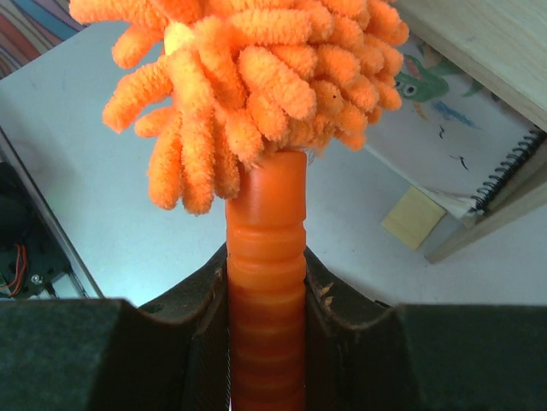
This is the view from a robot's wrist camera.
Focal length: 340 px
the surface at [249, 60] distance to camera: 7.4 centimeters.
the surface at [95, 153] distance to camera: 48.0 centimeters.
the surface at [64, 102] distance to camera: 51.6 centimeters.
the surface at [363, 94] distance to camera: 8.7 centimeters.
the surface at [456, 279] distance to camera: 38.8 centimeters.
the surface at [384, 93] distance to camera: 9.7 centimeters.
